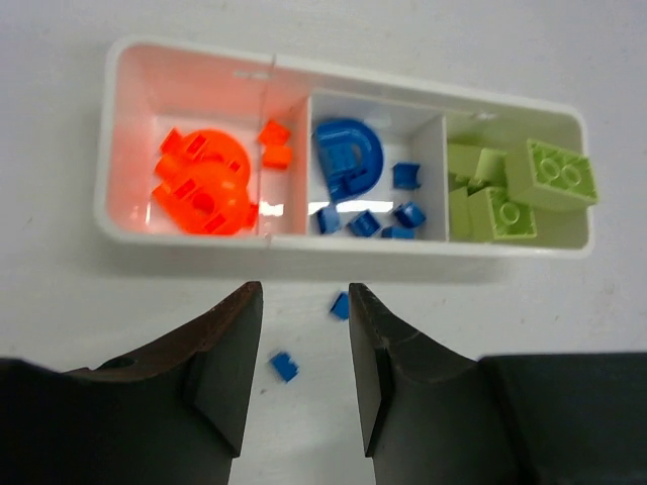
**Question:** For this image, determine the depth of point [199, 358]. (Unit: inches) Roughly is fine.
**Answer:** 3 in

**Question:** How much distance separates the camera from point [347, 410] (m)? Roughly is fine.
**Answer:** 0.25 m

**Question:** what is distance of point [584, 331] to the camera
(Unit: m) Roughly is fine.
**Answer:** 0.31 m

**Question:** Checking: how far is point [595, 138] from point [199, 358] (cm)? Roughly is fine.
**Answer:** 38 cm

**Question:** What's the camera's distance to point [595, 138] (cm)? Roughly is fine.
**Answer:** 34 cm

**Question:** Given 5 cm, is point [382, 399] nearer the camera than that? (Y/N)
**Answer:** N

